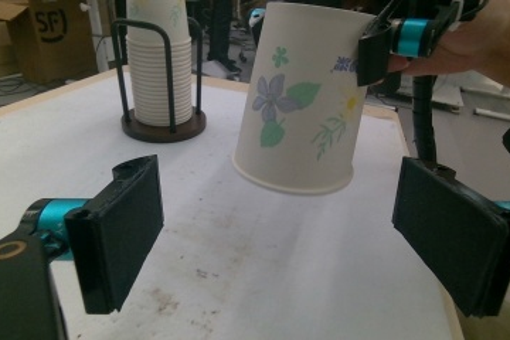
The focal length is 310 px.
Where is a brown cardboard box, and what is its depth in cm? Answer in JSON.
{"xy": [47, 23], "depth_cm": 207.0}
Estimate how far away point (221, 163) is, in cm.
33.7
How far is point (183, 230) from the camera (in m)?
0.248
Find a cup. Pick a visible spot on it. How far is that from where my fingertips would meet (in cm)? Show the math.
Where the fingertips would meet: pixel (277, 190), depth ≈ 11.4 cm
Cup: pixel (302, 116), depth ≈ 13.5 cm
Forward = object depth - fingertip depth = 13.5 - 11.4 = 2.1 cm
Right of the fingertips ≈ 1.3 cm
Down from the fingertips ≈ -3.1 cm
Distance = √(forward² + right² + down²) = √(2.1² + 1.3² + (-3.1)²) = 4.0 cm
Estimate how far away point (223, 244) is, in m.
0.237
